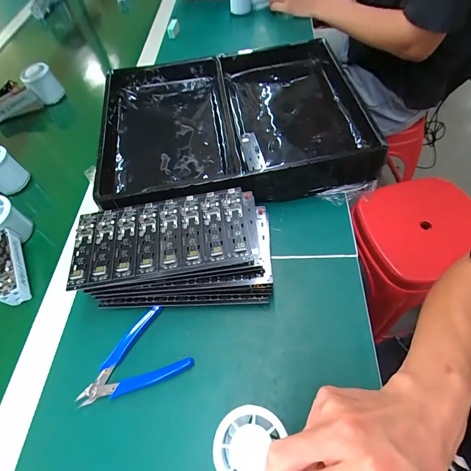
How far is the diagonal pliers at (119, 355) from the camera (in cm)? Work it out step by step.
Edges: (161, 307), (79, 407)
Actual span parallel to the image plane: about 13.9 cm
Apparent span = sqrt((161 - 79)^2 + (407 - 307)^2) = 129 px
Focal length: about 310 px
Depth = focal length * actual span / apparent span = 310 * 13.9 / 129 = 33.4 cm
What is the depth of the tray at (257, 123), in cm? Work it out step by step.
Edges: (94, 191), (387, 146)
Actual span parallel to the image plane: about 45.1 cm
Apparent span = sqrt((387 - 94)^2 + (191 - 146)^2) = 296 px
Depth = focal length * actual span / apparent span = 310 * 45.1 / 296 = 47.2 cm
